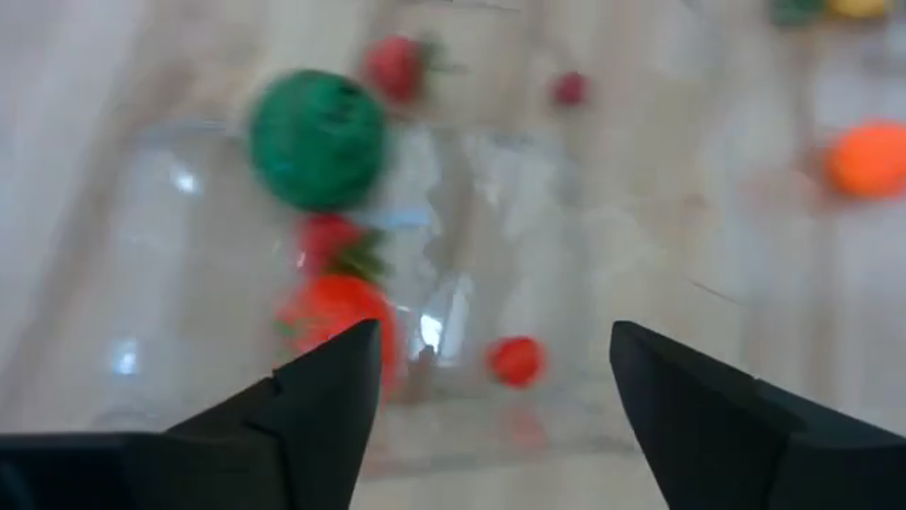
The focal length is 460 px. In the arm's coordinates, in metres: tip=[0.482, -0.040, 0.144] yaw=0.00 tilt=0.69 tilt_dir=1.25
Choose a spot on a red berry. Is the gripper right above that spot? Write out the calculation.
Red berry: at (394, 70)
Going straight down, the gripper lands at: (415, 371)
Error right in the picture ≈ -0.020 m
Error up in the picture ≈ 0.149 m
Picture right, in the arm's axes = (cos(yaw), sin(yaw)) = (cos(0.00), sin(0.00)) = (1.000, 0.000)
Picture up, in the arm's axes = (-sin(yaw), cos(yaw)) = (0.000, 1.000)
Move = error right * picture right + error up * picture up = -0.020 * (1.000, 0.000) + 0.149 * (0.000, 1.000) = (-0.020, 0.149) m
New position = tip + move = (0.482, -0.040) + (-0.020, 0.149) = (0.462, 0.109) m
Length of the move = sqrt((-0.020)^2 + 0.149^2) = 0.150 m
Lined up (within 0.02 m)? 0.150 >= 0.02, so no
